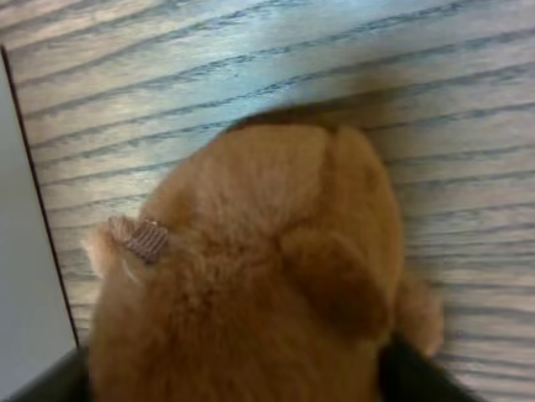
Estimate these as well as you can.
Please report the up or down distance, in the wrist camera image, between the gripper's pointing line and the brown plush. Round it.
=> up 2 centimetres
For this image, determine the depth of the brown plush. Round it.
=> 7 centimetres
